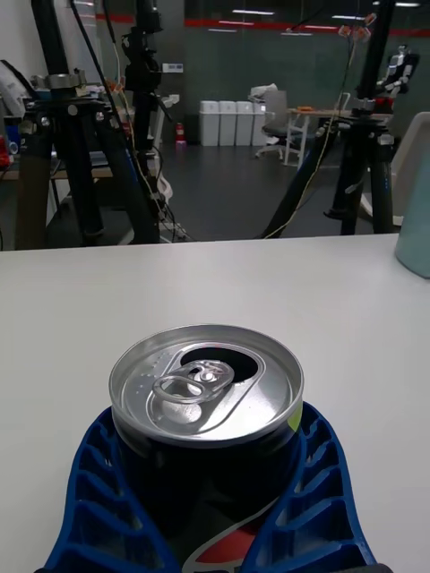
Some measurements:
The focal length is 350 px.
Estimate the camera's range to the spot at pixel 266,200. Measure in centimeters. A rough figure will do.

Its depth is about 355 cm.

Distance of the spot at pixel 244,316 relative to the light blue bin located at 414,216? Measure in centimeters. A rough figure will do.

Approximately 23 cm.

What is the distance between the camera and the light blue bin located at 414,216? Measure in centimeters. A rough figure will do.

Looks like 38 cm.

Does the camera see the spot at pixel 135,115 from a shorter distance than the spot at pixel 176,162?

yes

